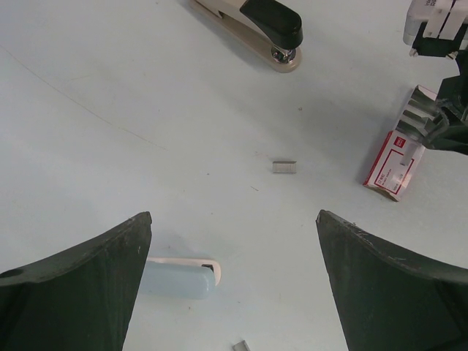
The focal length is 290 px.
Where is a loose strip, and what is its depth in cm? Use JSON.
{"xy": [284, 167], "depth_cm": 32.4}
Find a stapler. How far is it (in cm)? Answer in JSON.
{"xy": [272, 20], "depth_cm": 27.5}
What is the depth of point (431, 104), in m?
0.309
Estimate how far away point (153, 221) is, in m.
0.329
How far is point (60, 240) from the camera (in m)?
0.335
